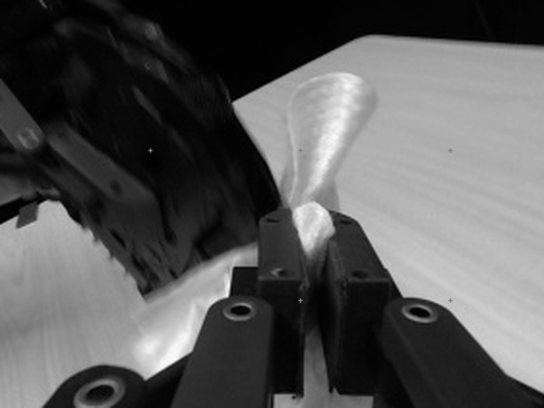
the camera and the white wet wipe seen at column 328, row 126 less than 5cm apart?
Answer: No
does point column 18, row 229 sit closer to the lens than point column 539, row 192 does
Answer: No
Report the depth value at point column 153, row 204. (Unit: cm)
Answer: 12.2cm
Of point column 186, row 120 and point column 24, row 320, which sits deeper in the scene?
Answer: Point column 24, row 320
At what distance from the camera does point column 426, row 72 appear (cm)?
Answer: 46.8cm
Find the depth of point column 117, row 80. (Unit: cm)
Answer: 15.5cm
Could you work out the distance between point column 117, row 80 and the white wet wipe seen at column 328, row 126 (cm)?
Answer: 8.4cm
